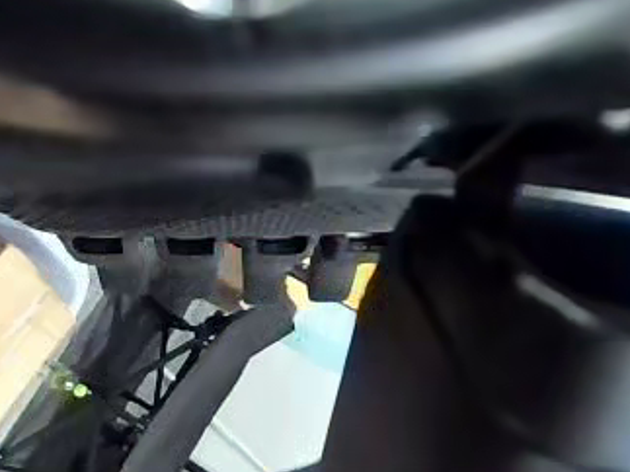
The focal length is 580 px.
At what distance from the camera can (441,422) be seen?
0.048m

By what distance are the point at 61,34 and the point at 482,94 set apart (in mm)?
33

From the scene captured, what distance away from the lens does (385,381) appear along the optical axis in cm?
5.4

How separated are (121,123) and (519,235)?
34 millimetres

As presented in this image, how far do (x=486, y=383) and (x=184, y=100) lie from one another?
1.29 inches

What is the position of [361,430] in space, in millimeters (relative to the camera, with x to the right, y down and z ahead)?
(5, 19, 56)

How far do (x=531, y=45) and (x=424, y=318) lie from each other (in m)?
0.022

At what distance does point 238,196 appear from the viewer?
6.4cm

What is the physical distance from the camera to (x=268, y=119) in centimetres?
5.3

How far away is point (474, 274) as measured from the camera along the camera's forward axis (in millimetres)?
49

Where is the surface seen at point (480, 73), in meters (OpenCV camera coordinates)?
(0.013, -0.012, 0.051)

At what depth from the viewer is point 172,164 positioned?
57mm

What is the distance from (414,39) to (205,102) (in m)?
0.017

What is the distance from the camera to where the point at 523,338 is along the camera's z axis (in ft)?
0.149

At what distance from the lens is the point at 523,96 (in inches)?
2.11

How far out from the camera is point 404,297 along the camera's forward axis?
0.054 meters

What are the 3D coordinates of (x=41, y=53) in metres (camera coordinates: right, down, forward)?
(-0.021, -0.014, 0.047)
